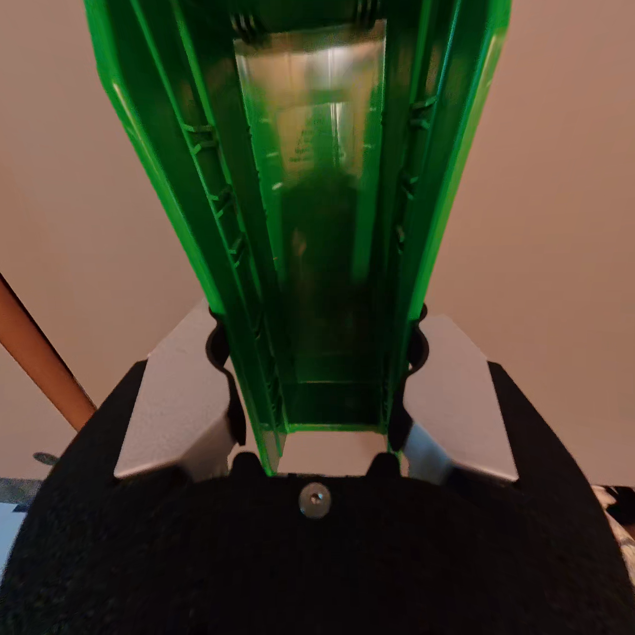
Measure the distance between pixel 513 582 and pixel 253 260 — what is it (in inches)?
5.56

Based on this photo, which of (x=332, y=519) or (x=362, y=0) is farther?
(x=362, y=0)

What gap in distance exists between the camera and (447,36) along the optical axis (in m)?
0.078

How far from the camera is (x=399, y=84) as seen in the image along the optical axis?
0.114m

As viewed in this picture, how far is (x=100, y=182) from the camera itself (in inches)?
7.34

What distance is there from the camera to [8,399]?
0.292 meters

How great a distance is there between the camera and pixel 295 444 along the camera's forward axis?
36.4 centimetres

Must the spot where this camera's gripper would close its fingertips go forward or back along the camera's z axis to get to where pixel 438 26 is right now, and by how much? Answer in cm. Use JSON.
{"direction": "back", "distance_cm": 6.9}

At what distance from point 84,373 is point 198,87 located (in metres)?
0.326

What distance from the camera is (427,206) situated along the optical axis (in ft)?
0.303

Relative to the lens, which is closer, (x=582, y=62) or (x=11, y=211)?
(x=582, y=62)

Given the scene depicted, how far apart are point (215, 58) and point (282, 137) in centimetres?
4.3

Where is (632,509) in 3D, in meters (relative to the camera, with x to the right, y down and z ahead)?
(0.616, 0.374, 0.520)

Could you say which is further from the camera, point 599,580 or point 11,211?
point 11,211

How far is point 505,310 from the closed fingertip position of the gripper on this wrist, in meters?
0.185

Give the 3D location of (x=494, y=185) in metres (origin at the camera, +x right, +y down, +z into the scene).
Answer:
(0.119, -0.089, 0.180)

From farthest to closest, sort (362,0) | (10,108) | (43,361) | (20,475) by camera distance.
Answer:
(20,475), (43,361), (10,108), (362,0)

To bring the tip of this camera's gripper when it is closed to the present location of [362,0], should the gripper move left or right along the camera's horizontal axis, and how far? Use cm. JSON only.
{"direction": "right", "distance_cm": 1.9}

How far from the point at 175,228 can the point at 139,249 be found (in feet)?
0.509

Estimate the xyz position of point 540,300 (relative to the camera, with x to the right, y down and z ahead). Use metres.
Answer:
(0.190, -0.015, 0.228)

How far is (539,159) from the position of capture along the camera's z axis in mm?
171

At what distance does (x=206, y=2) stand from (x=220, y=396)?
0.147 m

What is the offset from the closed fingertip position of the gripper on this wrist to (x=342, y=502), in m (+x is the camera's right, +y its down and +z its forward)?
(0.005, 0.049, -0.103)

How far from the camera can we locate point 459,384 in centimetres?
7.9

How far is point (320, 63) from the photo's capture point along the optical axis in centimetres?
13.1

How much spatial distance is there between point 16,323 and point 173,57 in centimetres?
29.7

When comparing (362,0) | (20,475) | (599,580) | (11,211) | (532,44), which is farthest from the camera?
(20,475)
